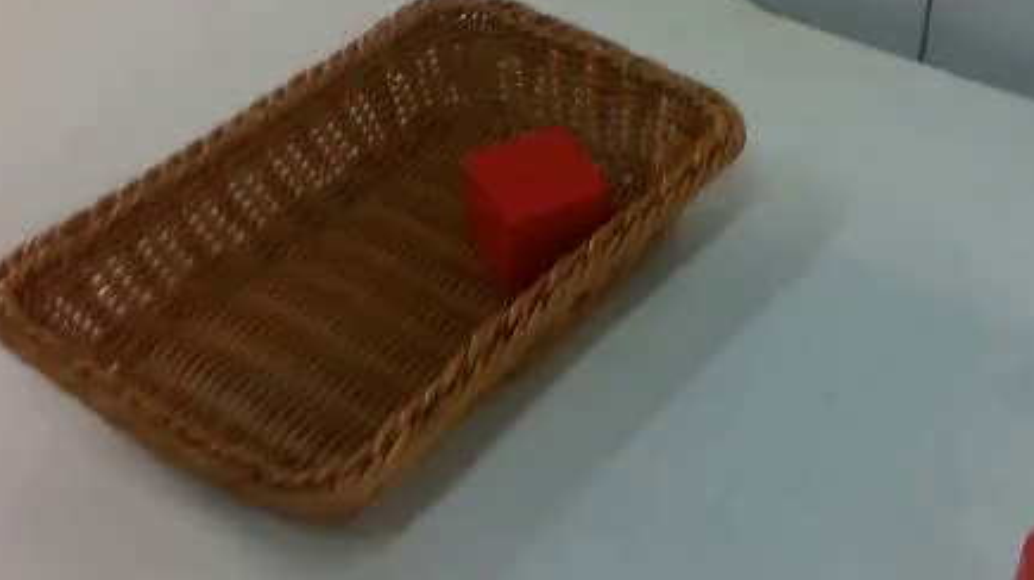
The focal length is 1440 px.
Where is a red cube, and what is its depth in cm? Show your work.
Location: (538, 196)
Endpoints: (472, 237), (589, 159)
Apparent size = sqrt((589 - 472)^2 + (237 - 159)^2) = 141 px
Real size ≈ 6.4 cm
Distance from the camera = focal length * real size / apparent size = 1440 * 6.4 / 141 = 65.4 cm
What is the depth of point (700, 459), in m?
0.591
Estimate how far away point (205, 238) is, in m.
0.637
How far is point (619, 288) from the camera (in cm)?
66.5
